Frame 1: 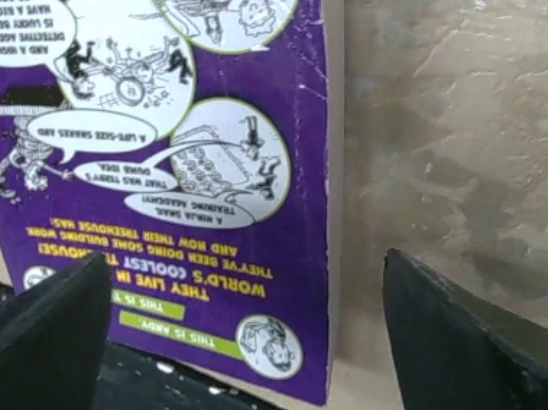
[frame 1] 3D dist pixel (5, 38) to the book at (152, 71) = 2.0 in
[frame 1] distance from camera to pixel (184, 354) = 7.9 in
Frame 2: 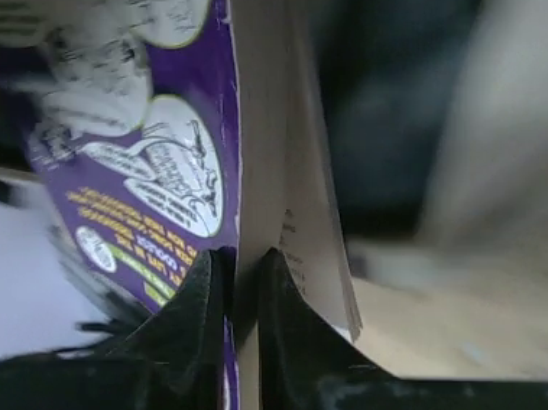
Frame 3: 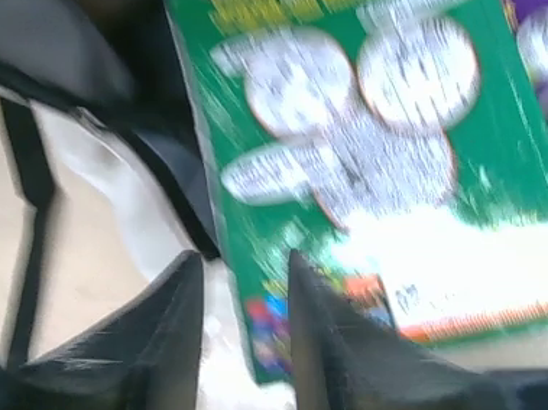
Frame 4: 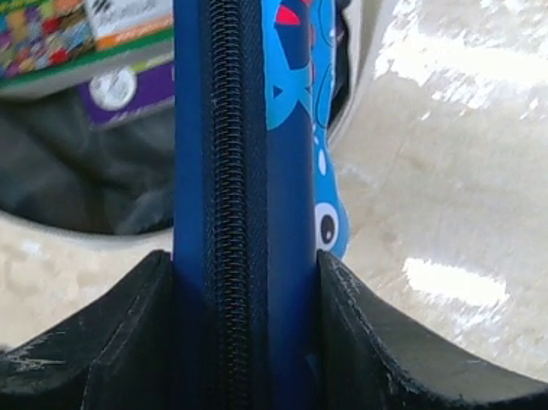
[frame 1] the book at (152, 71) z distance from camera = 6.1 in
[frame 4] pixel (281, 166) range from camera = 4.9 in
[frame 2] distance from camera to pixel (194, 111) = 5.3 in
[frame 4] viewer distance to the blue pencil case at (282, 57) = 5.1 in
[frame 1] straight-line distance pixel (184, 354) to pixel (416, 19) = 5.2 in
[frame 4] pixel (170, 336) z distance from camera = 4.7 in
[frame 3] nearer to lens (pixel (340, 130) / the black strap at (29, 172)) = pixel (340, 130)
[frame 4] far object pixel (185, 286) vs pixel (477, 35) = pixel (477, 35)
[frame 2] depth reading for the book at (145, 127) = 6.1 in
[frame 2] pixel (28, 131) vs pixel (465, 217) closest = pixel (465, 217)
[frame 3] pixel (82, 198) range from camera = 14.5 in
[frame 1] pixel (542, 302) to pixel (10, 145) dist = 6.8 in
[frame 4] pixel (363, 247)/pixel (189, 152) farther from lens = pixel (363, 247)
